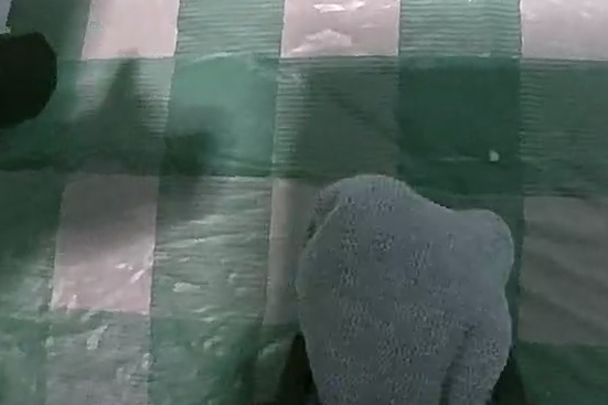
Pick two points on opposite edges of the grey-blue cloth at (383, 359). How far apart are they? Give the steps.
True span ~ 3.0 cm
Opposite edges: (309, 358), (504, 363)
Span in pixels = sqrt((504 - 309)**2 + (363 - 358)**2) = 195 px
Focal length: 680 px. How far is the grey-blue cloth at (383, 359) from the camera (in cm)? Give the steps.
Depth = focal length * true span / span in pixels = 680 * 3.0 / 195 = 10.5 cm
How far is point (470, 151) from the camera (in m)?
0.157
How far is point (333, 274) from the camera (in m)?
0.104
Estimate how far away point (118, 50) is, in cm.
17.0
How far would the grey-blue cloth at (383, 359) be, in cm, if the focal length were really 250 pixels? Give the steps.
Depth = focal length * true span / span in pixels = 250 * 3.0 / 195 = 3.8 cm
